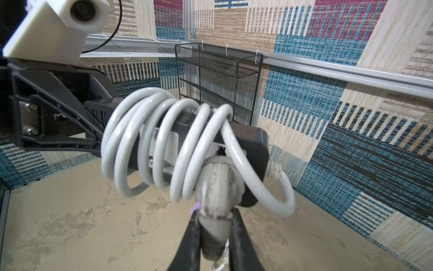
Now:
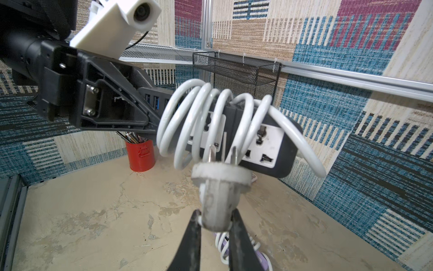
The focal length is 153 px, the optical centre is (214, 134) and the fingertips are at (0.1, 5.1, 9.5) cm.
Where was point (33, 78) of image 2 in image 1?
out of view
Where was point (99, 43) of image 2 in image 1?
[39, 48]
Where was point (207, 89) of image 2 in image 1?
[153, 102]
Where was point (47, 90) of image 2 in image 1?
out of view
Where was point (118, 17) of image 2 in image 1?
[54, 18]
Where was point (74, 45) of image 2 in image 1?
[7, 54]
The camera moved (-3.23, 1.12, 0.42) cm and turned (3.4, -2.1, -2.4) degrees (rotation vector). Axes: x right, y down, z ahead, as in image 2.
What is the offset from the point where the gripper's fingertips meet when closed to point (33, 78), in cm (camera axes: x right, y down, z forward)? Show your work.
In image 1: out of view, so can't triangulate
Estimated depth ~ 13.7 cm
Right of the camera ~ -16.2 cm
Down from the camera ~ -4.6 cm
From the fingertips = (right, down, depth) - fingertips = (-16.2, -4.6, 13.7) - (0.1, 5.1, 9.5) = (-16.3, -9.7, 4.2) cm
Would the fingertips close on that exact spot? no
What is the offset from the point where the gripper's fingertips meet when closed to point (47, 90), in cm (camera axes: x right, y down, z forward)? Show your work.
In image 1: out of view, so can't triangulate
Estimated depth ~ 13.0 cm
Right of the camera ~ -14.2 cm
Down from the camera ~ -3.4 cm
From the fingertips = (right, down, depth) - fingertips = (-14.2, -3.4, 13.0) - (0.1, 5.1, 9.5) = (-14.3, -8.5, 3.5) cm
Would the fingertips close on that exact spot? no
